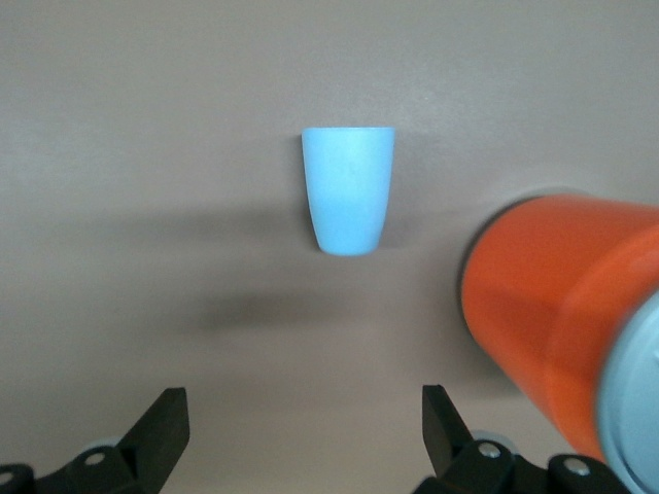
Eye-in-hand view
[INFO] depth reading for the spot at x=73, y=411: 42.0 cm.
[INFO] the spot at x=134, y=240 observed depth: 38.3 cm.
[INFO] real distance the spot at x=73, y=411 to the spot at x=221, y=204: 27.8 cm.
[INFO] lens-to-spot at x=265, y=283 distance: 39.3 cm.
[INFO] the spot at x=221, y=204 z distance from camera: 37.6 cm.
